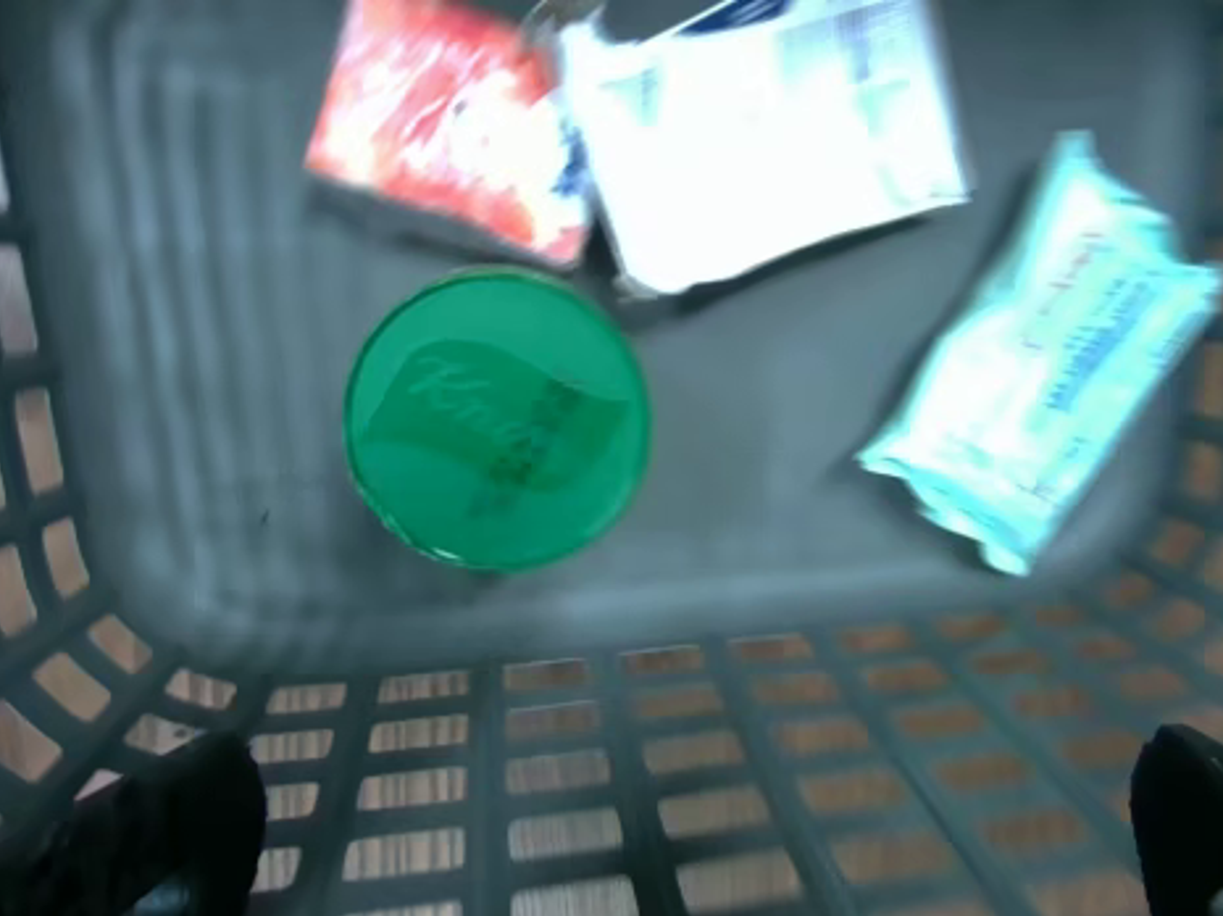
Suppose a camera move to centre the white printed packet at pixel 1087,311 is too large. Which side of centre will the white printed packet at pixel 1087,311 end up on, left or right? Left
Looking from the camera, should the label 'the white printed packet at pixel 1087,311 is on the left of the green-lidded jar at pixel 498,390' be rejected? Yes
